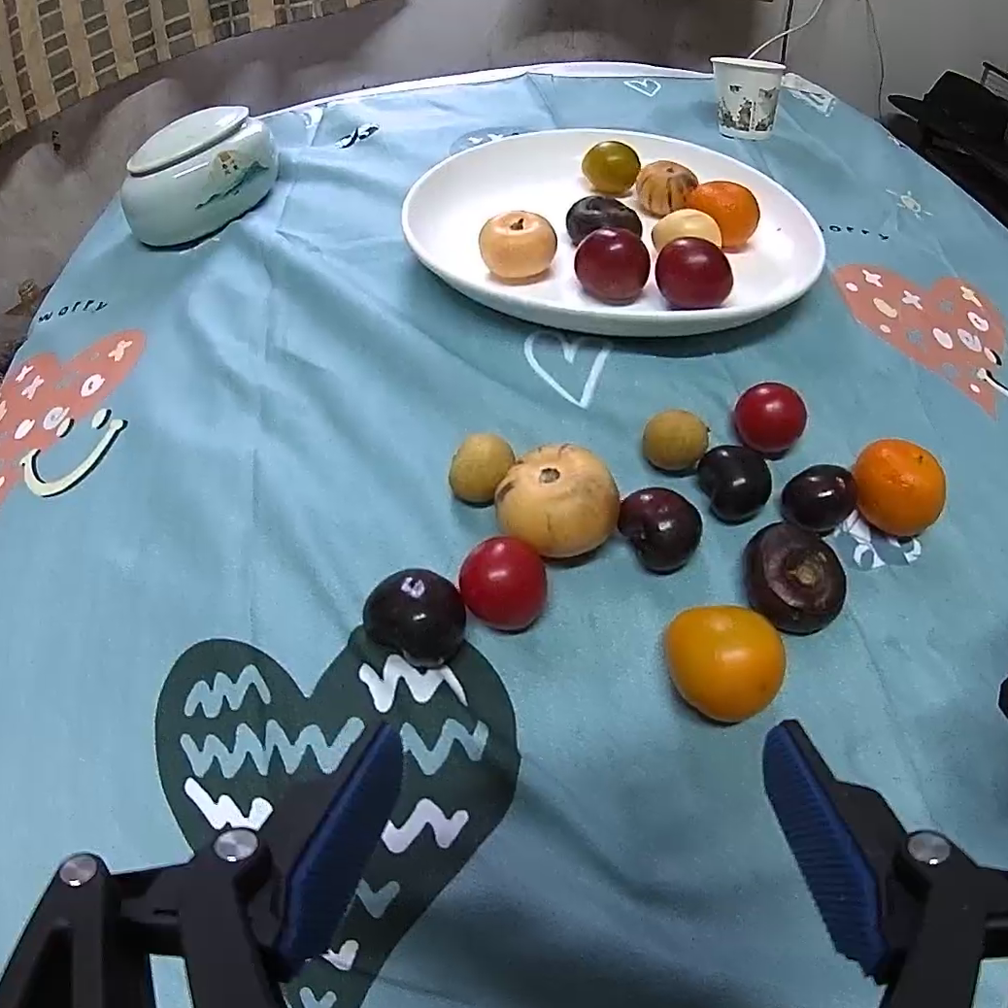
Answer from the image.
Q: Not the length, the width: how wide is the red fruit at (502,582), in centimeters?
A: Approximately 3 centimeters
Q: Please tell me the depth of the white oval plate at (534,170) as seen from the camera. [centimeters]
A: Approximately 35 centimeters
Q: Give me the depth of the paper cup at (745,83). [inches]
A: Approximately 15 inches
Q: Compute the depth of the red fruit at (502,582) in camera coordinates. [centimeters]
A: Approximately 19 centimeters
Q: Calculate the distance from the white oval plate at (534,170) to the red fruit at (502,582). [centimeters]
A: Approximately 33 centimeters
